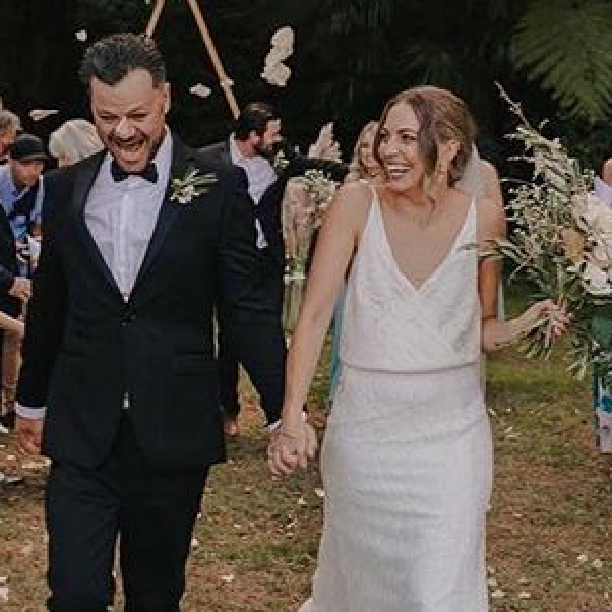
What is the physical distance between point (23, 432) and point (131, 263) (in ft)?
2.17

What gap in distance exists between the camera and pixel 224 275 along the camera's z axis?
419 centimetres

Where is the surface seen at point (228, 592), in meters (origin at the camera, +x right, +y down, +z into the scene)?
(-0.34, 1.27, 6.34)

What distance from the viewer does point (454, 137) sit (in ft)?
14.9

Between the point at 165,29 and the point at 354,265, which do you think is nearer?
the point at 354,265

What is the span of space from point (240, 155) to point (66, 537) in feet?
16.9

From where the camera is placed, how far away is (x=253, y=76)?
18730mm

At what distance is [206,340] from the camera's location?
13.8 feet

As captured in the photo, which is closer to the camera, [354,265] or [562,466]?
[354,265]

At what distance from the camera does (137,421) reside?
13.3 ft

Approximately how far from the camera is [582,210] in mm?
4681

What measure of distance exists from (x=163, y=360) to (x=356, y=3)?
39.8 feet

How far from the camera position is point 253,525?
7.32m

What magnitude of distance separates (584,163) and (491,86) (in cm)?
147

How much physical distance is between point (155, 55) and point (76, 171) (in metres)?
0.44

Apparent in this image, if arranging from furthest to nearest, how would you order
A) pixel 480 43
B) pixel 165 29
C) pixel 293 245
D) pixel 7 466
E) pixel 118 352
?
pixel 165 29 → pixel 480 43 → pixel 293 245 → pixel 7 466 → pixel 118 352

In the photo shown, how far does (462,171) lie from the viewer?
4.70m

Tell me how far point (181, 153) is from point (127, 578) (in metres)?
1.28

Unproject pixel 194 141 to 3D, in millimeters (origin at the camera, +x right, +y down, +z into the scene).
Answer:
(-1441, -2120, 18326)

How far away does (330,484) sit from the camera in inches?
188

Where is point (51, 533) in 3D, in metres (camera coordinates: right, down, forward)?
(-0.74, 0.67, 4.17)

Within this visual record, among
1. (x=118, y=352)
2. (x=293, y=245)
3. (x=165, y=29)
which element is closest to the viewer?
(x=118, y=352)

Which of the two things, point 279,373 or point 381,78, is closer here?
point 279,373
